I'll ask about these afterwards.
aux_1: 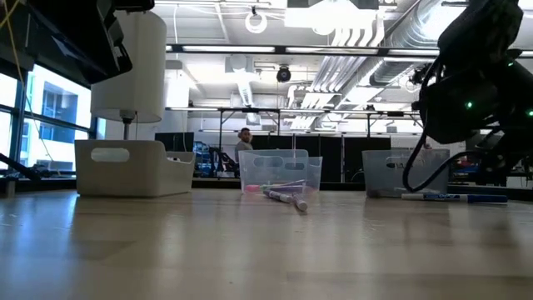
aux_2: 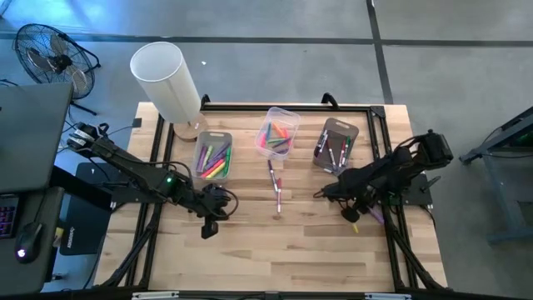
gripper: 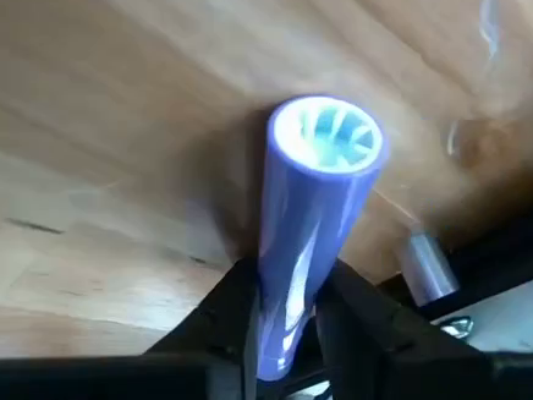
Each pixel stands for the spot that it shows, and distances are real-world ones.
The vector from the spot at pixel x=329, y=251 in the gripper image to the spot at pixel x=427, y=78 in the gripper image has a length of 1.4 inches.
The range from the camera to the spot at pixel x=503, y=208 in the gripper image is 4.3 inches.
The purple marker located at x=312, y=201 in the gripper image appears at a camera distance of 2.7 inches.
